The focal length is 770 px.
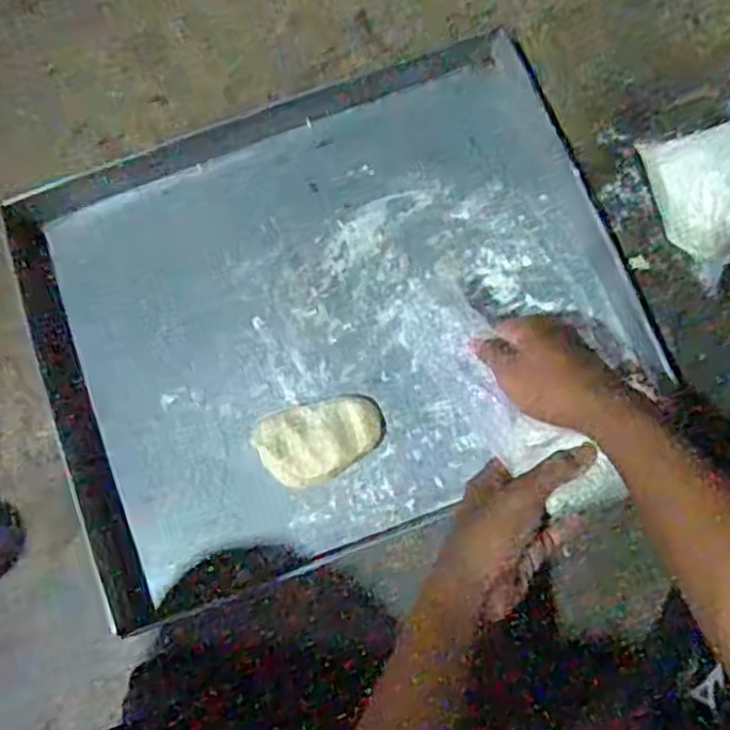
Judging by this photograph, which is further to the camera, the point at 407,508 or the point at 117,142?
the point at 117,142

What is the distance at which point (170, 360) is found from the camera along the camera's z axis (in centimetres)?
69.2

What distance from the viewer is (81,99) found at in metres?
0.770

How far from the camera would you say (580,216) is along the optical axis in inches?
26.30

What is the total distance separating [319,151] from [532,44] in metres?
0.239

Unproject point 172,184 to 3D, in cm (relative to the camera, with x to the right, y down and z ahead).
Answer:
(-18.3, -17.2, 73.2)

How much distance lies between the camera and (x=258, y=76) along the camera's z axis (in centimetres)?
77.4

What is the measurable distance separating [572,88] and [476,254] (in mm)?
198

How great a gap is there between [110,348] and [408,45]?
1.367ft

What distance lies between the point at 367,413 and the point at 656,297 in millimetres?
281

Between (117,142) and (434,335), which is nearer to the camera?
(434,335)

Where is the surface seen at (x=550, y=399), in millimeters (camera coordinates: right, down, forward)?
(121, 23, 500)

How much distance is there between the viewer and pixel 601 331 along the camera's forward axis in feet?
2.191

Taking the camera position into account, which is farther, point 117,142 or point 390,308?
point 117,142

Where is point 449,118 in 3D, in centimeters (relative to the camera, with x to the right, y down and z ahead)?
(8.0, -23.3, 72.5)

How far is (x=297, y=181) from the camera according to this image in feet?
2.382

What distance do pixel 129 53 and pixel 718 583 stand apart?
2.335ft

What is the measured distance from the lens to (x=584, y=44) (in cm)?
74.5

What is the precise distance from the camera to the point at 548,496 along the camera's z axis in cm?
49.6

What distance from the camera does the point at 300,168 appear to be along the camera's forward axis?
729 mm

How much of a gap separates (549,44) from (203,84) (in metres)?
0.346
